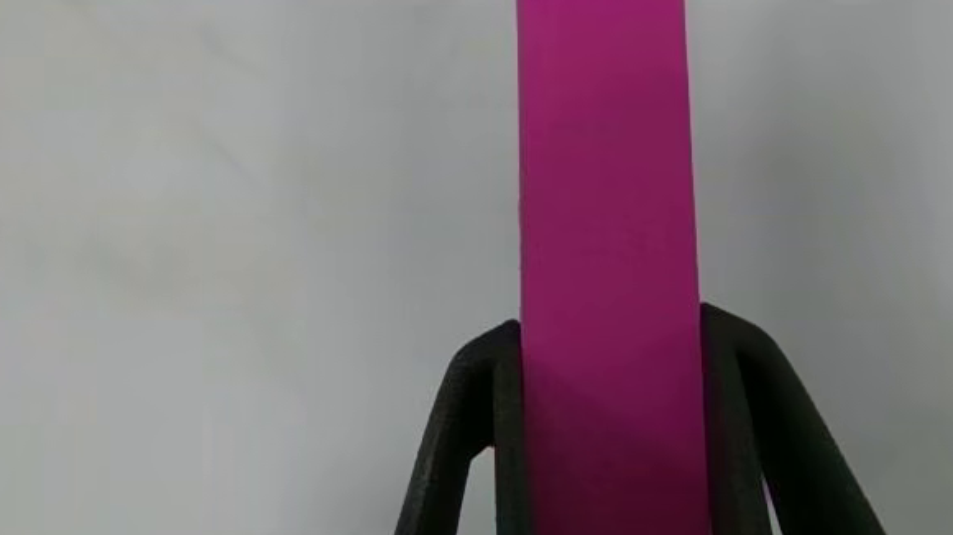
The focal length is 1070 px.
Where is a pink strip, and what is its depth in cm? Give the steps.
Pixel: (607, 205)
Edge pixels: (521, 337), (700, 327)
Apparent size = √((700 - 521)² + (337 - 327)²) = 179 px
Physical size ≈ 2.0 cm
Distance = focal length · physical size / apparent size = 1070 · 2.0 / 179 = 12.0 cm
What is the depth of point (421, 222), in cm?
18.0
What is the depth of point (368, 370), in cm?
17.6
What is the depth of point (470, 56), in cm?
18.6
